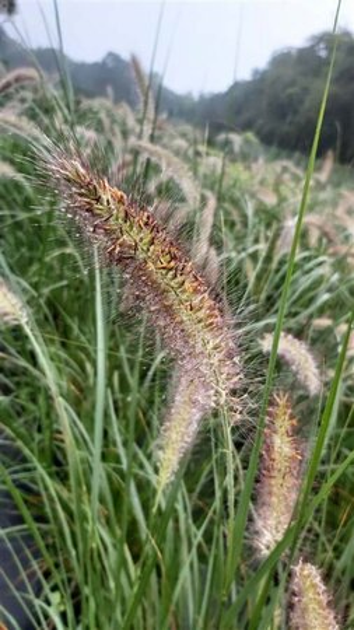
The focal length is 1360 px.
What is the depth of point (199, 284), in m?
0.697
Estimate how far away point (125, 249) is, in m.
0.671
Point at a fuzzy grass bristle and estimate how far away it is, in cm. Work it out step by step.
Position in the image: (277, 476)
Endpoints: (266, 555), (286, 395)
Span in pixels = √((286 − 266)² + (555 − 395)²) = 161 px
Real span ≈ 9.5 cm
Depth = focal length × real span ÷ span in pixels = 1360 × 9.5 ÷ 161 = 80.2 cm
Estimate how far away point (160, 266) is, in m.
0.677
